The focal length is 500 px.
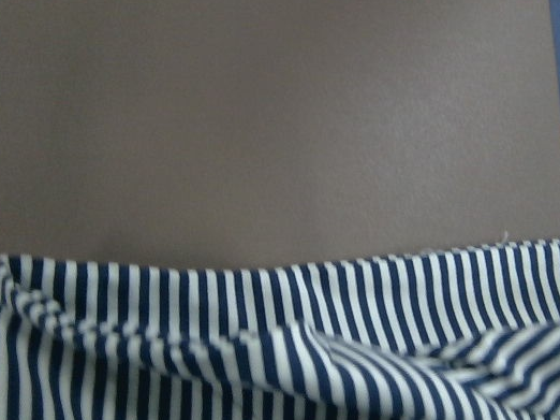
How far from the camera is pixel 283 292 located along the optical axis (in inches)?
7.06

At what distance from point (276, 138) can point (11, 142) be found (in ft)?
0.320

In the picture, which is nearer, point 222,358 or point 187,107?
point 222,358

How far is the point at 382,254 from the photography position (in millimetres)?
191

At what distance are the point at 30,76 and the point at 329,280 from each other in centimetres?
13.7

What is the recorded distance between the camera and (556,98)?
0.224m

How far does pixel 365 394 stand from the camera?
16.9cm

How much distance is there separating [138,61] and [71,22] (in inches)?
1.23

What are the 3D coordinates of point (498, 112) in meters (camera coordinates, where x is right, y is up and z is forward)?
(0.096, 0.043, 0.217)

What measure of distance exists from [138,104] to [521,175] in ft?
0.525

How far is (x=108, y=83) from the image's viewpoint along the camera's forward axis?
0.641 feet

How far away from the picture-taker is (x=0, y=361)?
0.520ft

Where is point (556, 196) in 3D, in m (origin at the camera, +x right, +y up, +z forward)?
(0.117, 0.006, 0.208)

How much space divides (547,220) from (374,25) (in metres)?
0.112

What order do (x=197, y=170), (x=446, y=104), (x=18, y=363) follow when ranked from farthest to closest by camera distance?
(x=446, y=104) > (x=197, y=170) > (x=18, y=363)

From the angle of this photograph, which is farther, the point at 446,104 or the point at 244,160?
the point at 446,104

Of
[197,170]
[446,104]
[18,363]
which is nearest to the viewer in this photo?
[18,363]

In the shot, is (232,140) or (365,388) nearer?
(365,388)

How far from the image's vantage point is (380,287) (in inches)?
7.35

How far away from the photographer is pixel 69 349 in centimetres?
16.2

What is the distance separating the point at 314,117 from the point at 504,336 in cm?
11.3

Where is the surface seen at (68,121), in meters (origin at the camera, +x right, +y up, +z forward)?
(-0.079, 0.033, 0.189)

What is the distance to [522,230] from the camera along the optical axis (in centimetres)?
20.2
